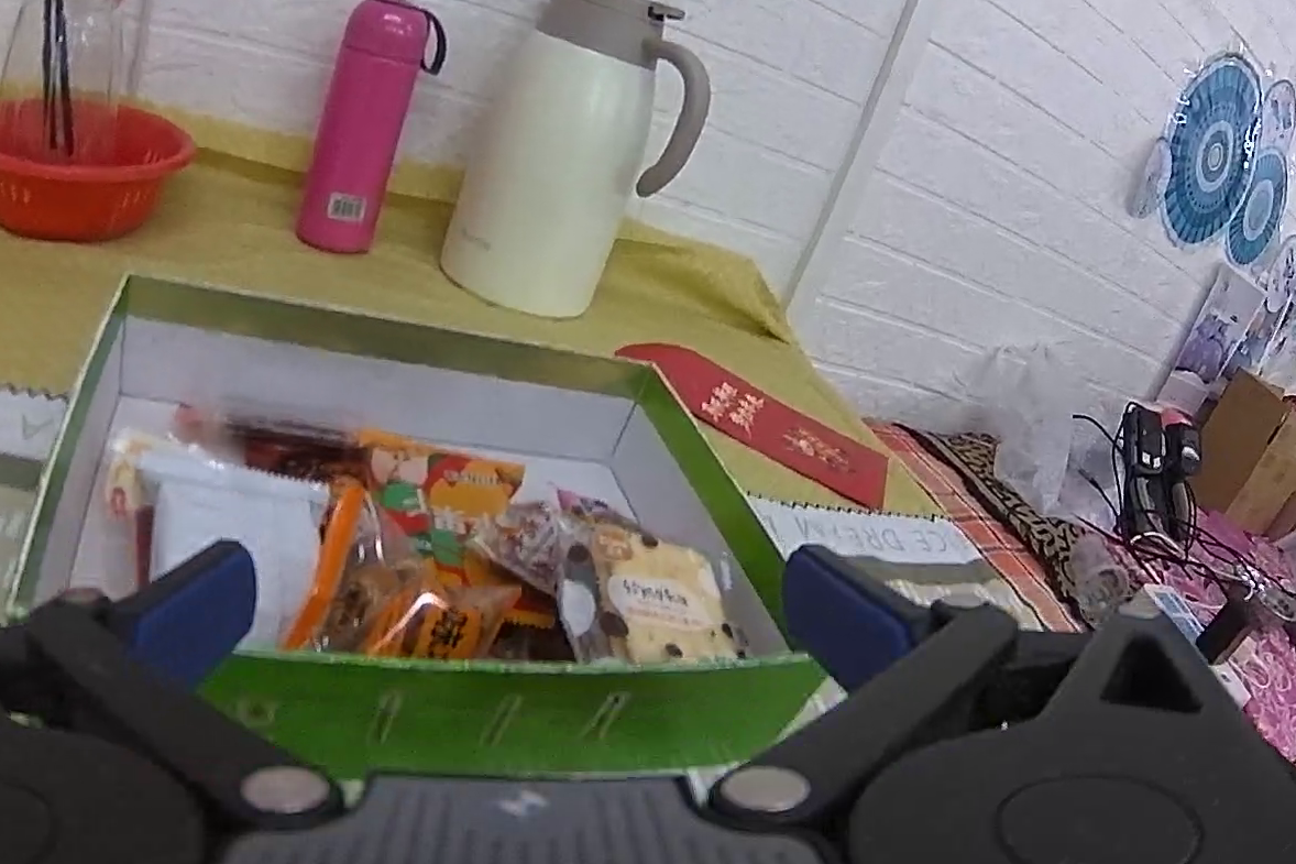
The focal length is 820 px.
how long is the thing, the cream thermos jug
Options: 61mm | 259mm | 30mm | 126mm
259mm
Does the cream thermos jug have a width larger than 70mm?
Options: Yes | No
Yes
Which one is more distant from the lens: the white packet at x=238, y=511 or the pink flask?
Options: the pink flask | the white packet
the pink flask
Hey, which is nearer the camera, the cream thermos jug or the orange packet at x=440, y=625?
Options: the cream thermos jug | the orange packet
the orange packet
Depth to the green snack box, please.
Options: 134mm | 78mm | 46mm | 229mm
229mm
